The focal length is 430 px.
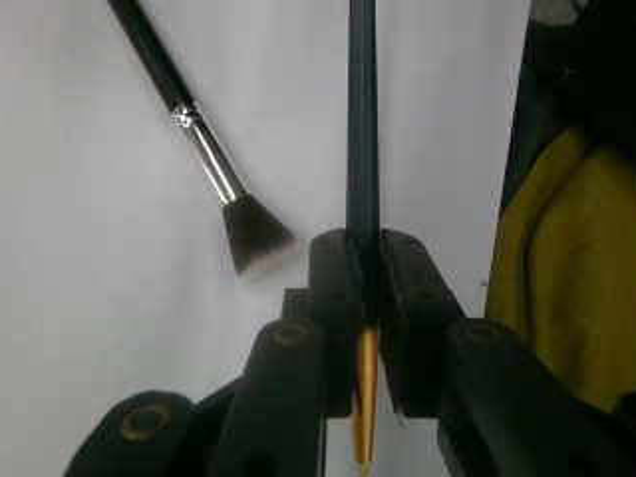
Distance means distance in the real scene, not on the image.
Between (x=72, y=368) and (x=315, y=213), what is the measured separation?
112 mm

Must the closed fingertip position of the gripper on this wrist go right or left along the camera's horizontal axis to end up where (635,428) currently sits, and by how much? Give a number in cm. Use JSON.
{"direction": "right", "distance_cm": 2.8}

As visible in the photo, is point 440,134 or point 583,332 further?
point 583,332

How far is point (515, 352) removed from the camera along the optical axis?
63 mm

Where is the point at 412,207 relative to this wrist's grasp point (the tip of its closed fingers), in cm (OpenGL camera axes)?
(3.1, 2.1, -7.6)

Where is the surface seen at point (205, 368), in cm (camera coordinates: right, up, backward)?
(-4.4, -5.1, -17.0)

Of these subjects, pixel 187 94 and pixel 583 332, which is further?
pixel 583 332

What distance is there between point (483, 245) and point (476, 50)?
0.09 metres

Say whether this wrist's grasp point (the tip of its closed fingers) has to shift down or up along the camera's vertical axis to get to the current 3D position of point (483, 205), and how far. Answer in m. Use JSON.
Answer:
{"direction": "up", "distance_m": 0.022}

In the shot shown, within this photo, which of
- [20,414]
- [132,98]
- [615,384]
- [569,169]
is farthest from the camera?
[569,169]

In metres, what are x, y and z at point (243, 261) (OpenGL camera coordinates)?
(-0.028, -0.009, -0.163)

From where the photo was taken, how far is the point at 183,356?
0.17 m

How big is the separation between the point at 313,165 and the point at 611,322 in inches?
7.28

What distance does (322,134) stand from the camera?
0.19m

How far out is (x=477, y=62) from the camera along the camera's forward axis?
0.671 feet

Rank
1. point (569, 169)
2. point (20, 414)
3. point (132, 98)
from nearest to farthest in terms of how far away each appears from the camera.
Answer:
1. point (20, 414)
2. point (132, 98)
3. point (569, 169)

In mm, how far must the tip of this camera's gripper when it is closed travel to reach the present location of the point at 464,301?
92

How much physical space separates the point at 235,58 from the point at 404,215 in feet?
0.34

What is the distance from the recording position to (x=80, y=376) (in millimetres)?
165

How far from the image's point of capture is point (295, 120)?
190 mm

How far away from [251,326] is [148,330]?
0.04 m

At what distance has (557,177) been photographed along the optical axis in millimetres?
273

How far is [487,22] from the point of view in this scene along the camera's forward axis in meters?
0.21

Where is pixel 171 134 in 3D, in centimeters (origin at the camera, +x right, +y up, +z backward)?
(-6.2, 4.4, -18.3)

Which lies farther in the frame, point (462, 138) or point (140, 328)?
point (462, 138)

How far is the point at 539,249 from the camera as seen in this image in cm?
25.2

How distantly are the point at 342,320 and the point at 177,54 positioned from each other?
0.528 ft
